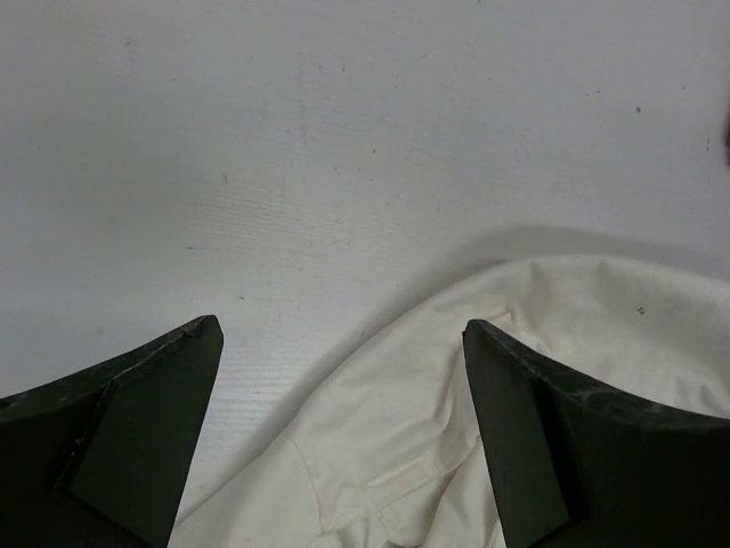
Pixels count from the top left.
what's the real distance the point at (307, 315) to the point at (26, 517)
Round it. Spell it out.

Twenty-six centimetres

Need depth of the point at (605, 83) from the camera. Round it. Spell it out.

Forty-two centimetres

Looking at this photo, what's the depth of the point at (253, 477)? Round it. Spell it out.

Thirty centimetres

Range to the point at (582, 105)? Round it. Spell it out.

Forty-one centimetres

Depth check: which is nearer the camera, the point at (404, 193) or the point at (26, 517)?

The point at (26, 517)

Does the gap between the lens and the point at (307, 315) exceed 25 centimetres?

Yes

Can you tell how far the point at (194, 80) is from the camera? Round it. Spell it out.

Twenty-nine centimetres

